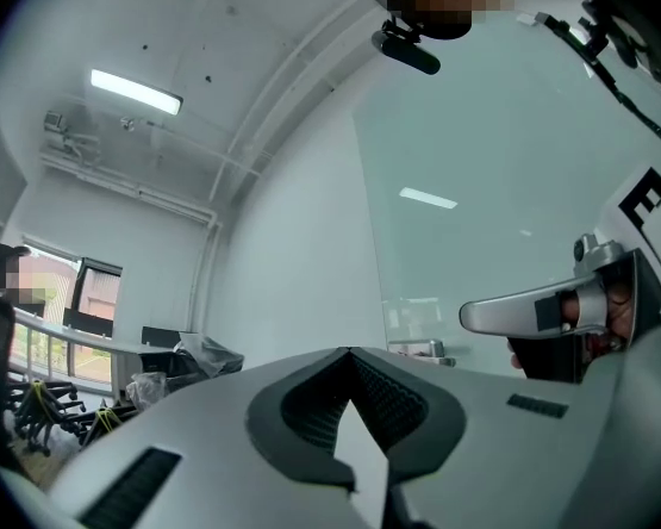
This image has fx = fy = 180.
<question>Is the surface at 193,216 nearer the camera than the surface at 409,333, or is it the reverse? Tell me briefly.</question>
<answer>The surface at 409,333 sits closer.</answer>
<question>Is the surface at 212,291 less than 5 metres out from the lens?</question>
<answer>Yep.</answer>
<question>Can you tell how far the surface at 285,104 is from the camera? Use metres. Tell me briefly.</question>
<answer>Looks like 1.67 metres.</answer>
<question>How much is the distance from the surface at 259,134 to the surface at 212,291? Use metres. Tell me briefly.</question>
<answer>I'd say 2.37 metres.</answer>
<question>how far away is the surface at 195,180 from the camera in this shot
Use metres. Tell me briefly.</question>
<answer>That's 2.64 metres.</answer>
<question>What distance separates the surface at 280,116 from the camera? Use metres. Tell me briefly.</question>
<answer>The depth is 1.79 metres.</answer>
